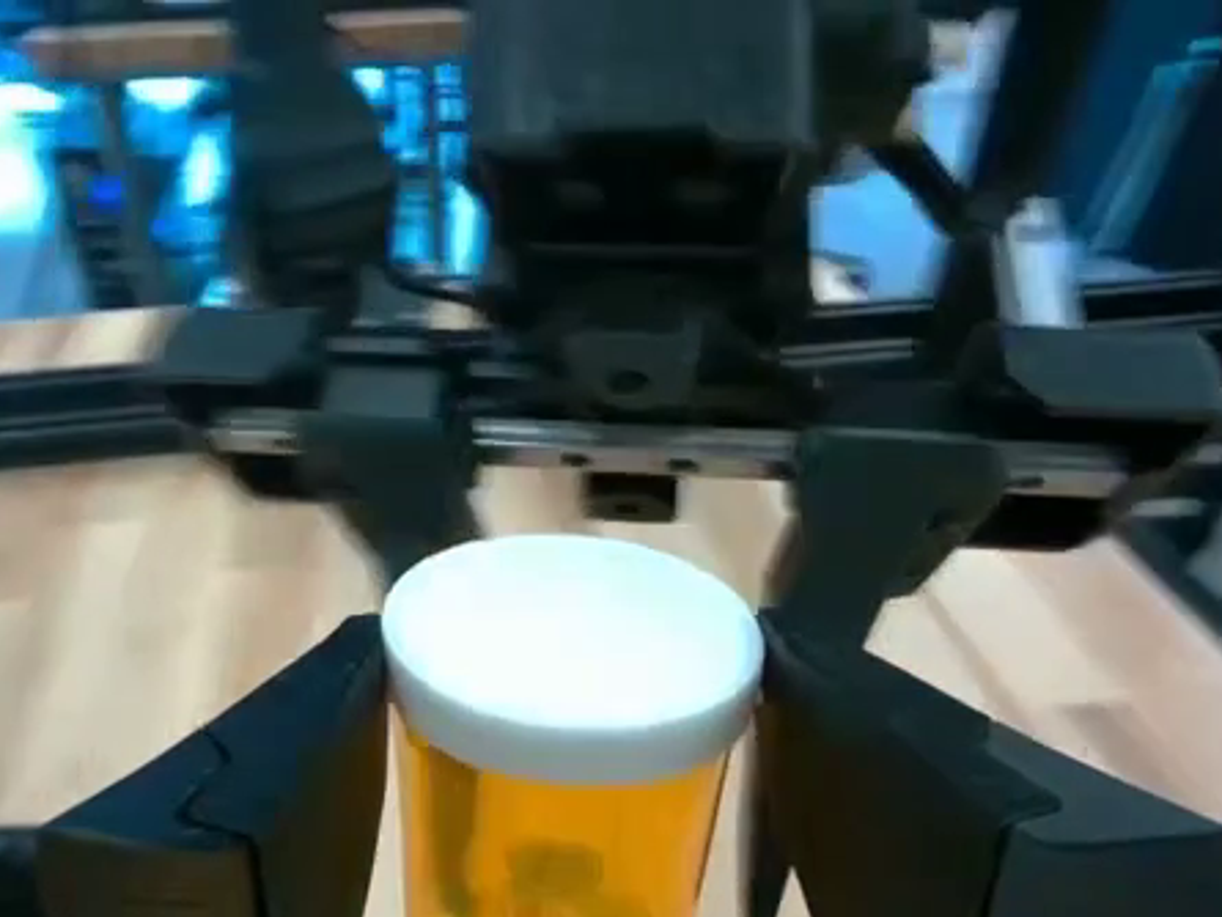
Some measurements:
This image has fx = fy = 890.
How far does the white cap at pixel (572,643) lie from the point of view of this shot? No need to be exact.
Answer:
10 cm
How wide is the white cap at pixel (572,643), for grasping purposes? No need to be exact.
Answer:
4 cm
